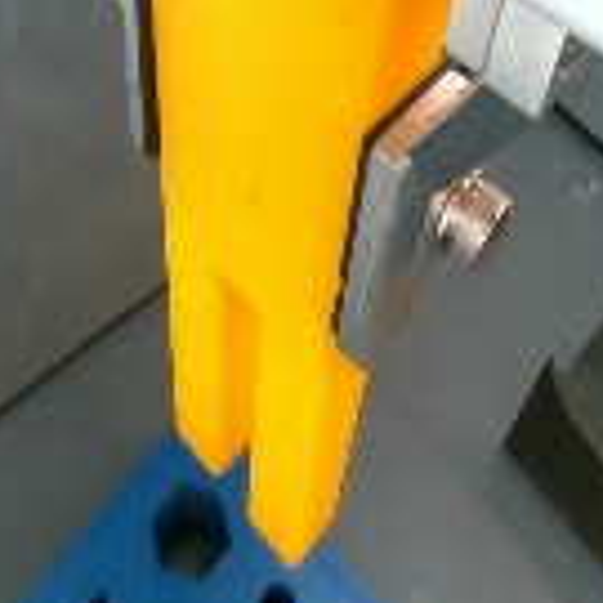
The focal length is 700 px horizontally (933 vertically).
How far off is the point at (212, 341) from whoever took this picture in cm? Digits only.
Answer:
19.3
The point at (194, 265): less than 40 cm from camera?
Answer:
yes
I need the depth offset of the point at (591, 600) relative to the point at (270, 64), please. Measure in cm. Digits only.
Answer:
29.7
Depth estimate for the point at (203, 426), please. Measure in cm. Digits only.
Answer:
22.4
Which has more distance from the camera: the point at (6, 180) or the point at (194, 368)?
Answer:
point at (6, 180)
